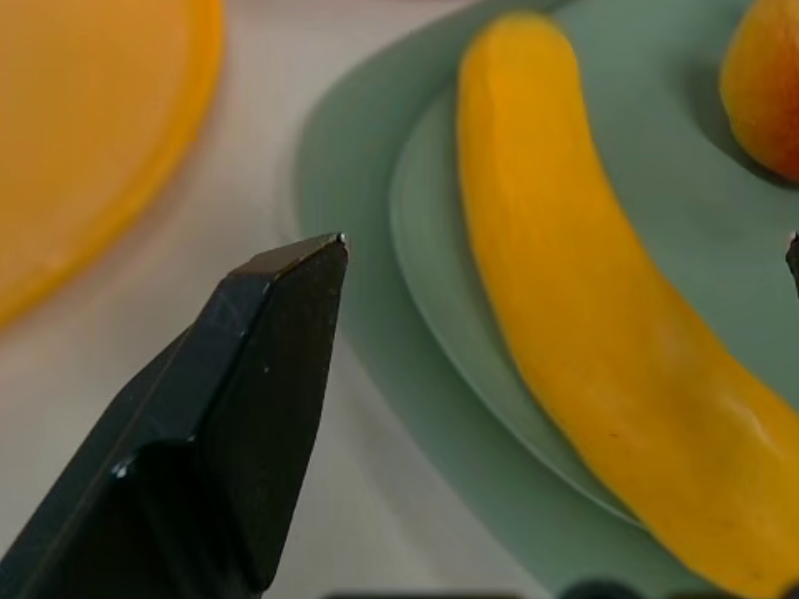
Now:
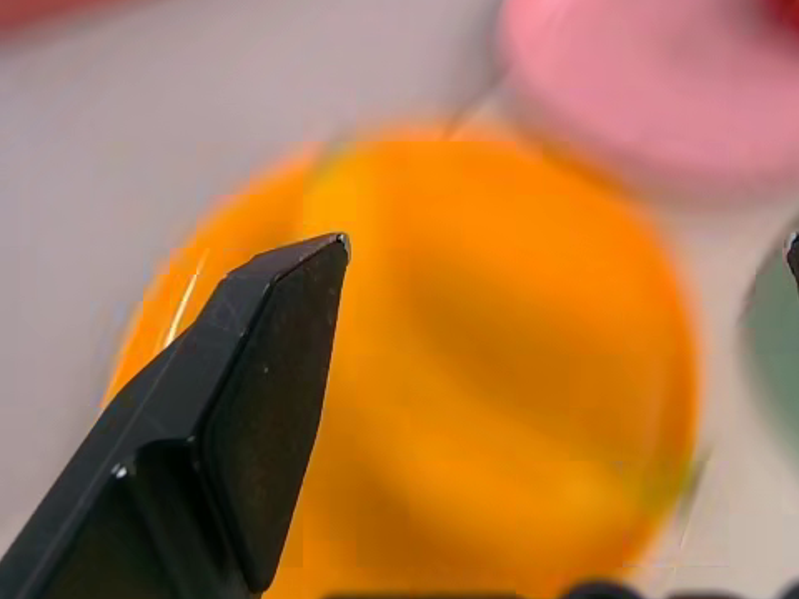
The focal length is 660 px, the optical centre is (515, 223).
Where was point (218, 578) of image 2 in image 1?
on the gripper
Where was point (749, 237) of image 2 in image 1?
[313, 81]
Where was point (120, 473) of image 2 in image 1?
on the gripper
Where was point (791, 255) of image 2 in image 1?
on the gripper
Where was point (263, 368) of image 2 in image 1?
on the gripper
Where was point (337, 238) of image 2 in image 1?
on the gripper
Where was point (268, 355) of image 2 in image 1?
on the gripper
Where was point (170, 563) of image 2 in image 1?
on the gripper
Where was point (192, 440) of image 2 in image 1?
on the gripper
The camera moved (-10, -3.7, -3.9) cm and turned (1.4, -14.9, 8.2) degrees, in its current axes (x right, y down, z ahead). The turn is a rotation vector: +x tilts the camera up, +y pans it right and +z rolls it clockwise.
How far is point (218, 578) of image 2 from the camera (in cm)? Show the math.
Same point in image 1: it moves with the camera, so can't triangulate
Estimated depth: about 6.6 cm
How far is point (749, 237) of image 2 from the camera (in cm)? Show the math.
Same point in image 1: (313, 81)
Lens distortion: small
Without the rotation = (313, 81) rotated by (-1.4, 14.9, -8.2) degrees = (475, 121)
Disparity in x = 475 - 749 = -274 px
Pixels from centre = 475 - 515 = -40 px
Depth = (focal length * move right - pixels from centre * move ahead) / disparity = (660 * (-10) - (-40) * (-3.9)) / (-274) = (-6600 - 156) / (-274) = -6756 / (-274) = 24.7 cm
